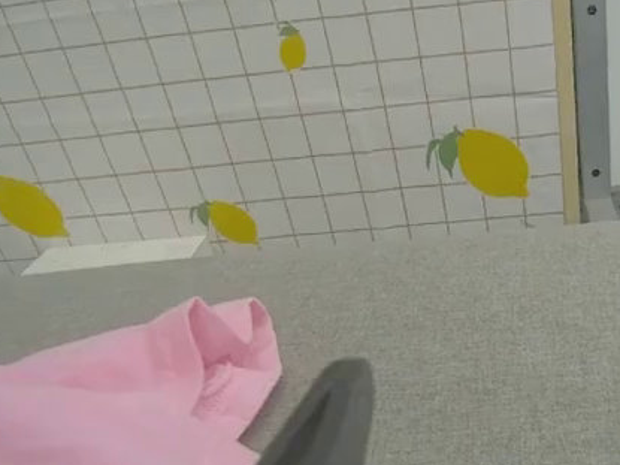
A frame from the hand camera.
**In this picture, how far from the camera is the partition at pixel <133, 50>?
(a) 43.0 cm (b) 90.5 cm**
b

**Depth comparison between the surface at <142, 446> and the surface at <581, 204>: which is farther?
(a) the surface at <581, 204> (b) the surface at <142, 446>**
a

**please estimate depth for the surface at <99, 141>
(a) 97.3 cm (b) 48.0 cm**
a

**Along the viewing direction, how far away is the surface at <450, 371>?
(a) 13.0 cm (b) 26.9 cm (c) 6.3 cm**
b

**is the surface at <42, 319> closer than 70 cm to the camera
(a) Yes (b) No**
a

